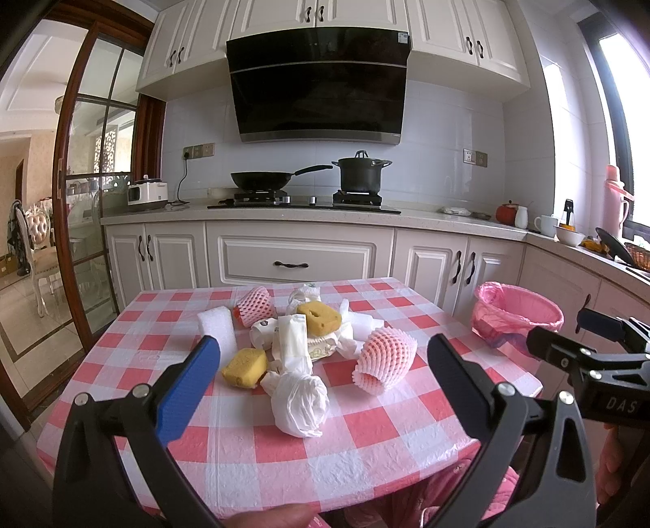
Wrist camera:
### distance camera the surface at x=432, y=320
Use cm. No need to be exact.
53 centimetres

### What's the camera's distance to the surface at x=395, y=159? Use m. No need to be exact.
1.29 metres

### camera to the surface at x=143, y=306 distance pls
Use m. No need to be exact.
0.52 metres

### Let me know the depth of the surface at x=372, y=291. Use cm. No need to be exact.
69 centimetres

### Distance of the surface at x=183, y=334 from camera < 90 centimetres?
yes

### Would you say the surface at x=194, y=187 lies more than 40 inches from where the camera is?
yes

